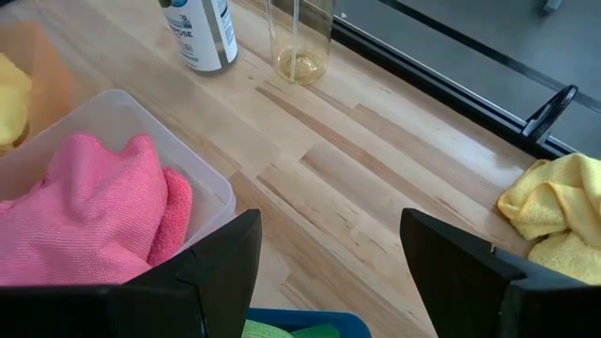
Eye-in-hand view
Swinging the camera to the left, is the pink towel seen at (95, 226) lost from view earlier or later than the middle of the current shot?
(1) later
(2) earlier
(1)
If I poke the pink towel seen at (95, 226) on its right side, will it slide toward the centre of the photo?
(1) yes
(2) no
(2)
